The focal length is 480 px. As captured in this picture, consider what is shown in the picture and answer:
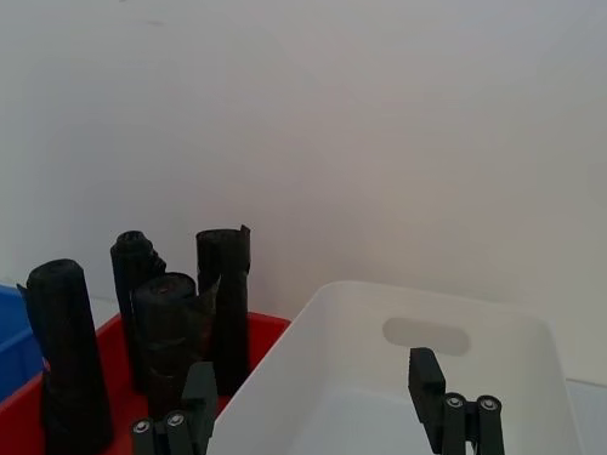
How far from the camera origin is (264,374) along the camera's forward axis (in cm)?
33.5

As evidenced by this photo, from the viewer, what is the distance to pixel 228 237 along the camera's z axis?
16.77 inches

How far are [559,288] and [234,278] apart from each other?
31.4cm

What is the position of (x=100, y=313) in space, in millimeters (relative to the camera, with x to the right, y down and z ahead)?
(-269, 114, 630)

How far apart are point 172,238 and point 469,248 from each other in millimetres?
345

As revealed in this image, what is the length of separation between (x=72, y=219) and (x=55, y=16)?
24.8cm

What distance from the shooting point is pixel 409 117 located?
0.458 m

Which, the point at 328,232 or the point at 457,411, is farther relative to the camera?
the point at 328,232

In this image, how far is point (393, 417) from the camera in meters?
0.447

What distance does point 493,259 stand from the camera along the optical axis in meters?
0.477

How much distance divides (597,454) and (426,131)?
322 mm

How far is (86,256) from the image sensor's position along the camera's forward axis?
64.0cm

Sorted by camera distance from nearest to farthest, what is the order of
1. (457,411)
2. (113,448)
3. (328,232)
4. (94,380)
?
(457,411) < (94,380) < (113,448) < (328,232)

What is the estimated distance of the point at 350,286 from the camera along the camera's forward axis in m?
0.457

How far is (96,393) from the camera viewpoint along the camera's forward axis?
38.5 cm

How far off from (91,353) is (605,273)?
46.1cm

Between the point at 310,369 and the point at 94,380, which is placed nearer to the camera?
the point at 94,380

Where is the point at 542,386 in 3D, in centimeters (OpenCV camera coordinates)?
(18.3, 12.2, 36.6)

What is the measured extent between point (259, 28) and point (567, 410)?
0.417 meters

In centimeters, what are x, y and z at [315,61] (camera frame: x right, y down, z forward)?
(1.1, -16.4, 46.8)

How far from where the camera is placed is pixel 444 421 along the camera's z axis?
0.457 ft

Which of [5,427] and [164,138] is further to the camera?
[164,138]

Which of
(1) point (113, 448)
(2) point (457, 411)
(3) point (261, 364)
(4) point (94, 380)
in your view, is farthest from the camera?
(1) point (113, 448)
